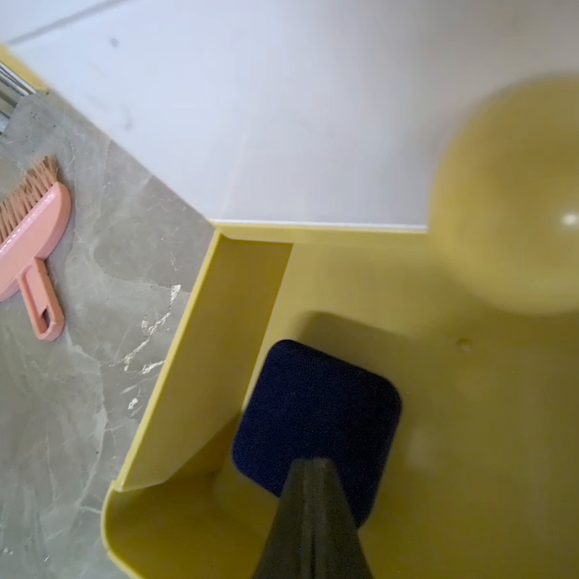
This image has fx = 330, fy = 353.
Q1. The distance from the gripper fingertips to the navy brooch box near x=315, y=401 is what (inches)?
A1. 1.4

